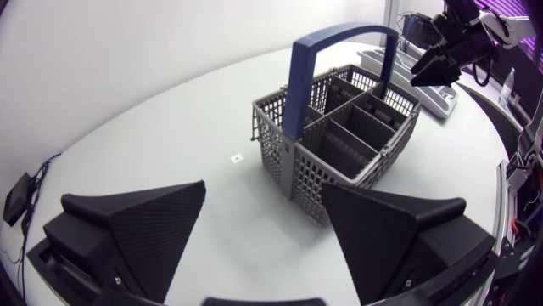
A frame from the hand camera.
Estimate the extra distance from the camera to the surface at x=398, y=92 compared with the basket near x=339, y=127. Give it in centimetres.
Answer:
4.4 cm
What's the spatial distance between the basket near x=339, y=127 and the surface at x=148, y=133 (centimetres)?
Answer:
39.3 cm
Compared with the surface at x=295, y=14, is the surface at x=349, y=124 closer to the camera? (yes/no)
Answer:
yes
From the camera, how far is the surface at x=245, y=266 (centimetres)?
Answer:
19.5 cm
What's nearer the camera in this picture, the surface at x=148, y=133 or the surface at x=276, y=29?
Answer:
the surface at x=148, y=133
what is distance of the surface at x=327, y=219 to the camera
Give it in centimetres.
Answer:
20.7 cm
how far away is the surface at x=398, y=92 from the surface at x=245, y=266
Give it in centimetres.
Answer:
33.8 cm
